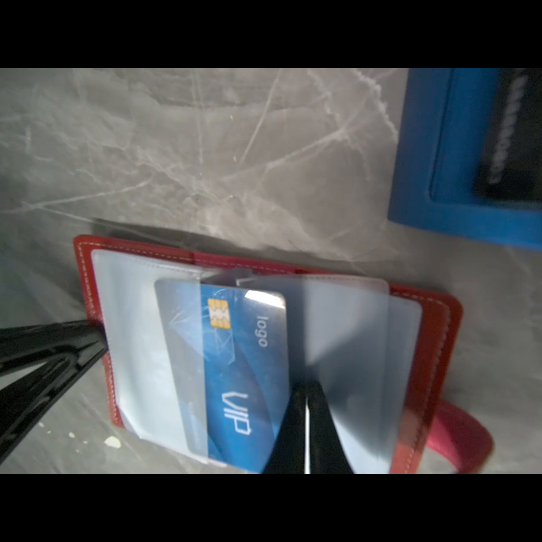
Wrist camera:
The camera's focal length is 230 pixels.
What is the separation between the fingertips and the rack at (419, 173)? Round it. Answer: My estimate: 9 cm.
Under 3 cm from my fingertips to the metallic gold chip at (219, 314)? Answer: Nope
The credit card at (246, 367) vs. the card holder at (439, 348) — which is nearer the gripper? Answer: My pick is the credit card.
